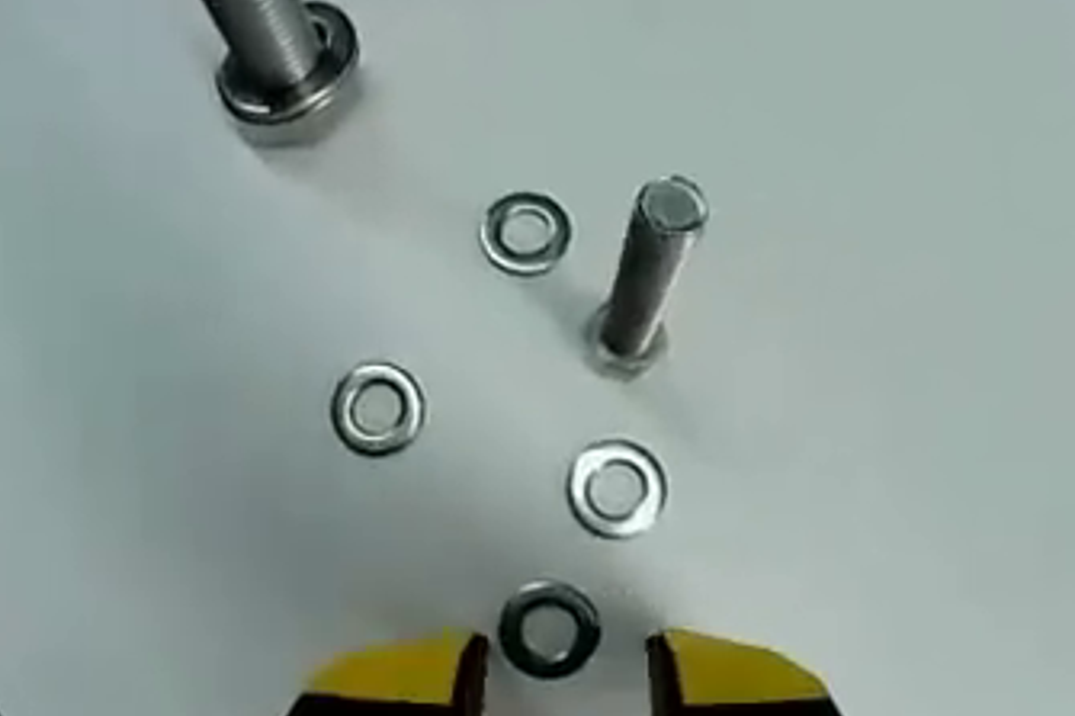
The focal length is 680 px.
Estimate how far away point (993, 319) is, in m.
0.139
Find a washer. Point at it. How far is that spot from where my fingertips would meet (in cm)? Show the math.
Where the fingertips would meet: pixel (594, 616), depth ≈ 12.8 cm
Washer: pixel (370, 377), depth ≈ 13.8 cm
Forward = object depth - fingertip depth = 13.8 - 12.8 = 1.0 cm
Right of the fingertips ≈ -4.6 cm
Down from the fingertips ≈ -4.8 cm
Distance = √(forward² + right² + down²) = √(1.0² + (-4.6)² + (-4.8)²) = 6.7 cm
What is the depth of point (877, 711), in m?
0.115
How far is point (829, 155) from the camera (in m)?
0.152
